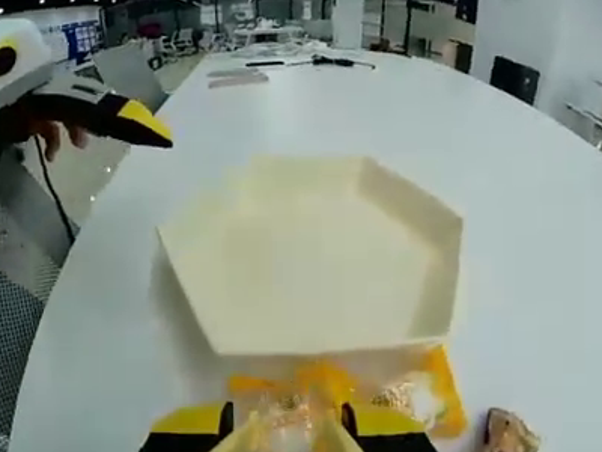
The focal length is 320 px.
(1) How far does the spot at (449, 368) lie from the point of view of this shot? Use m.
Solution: The depth is 0.150 meters.
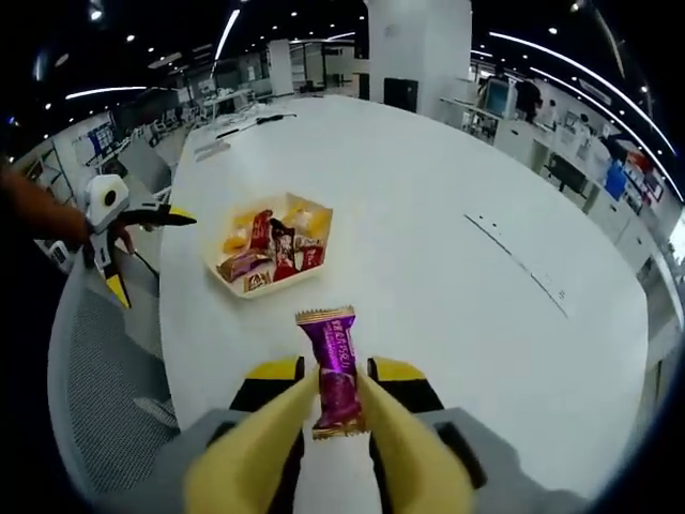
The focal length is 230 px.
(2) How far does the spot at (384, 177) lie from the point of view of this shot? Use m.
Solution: The depth is 0.495 meters.
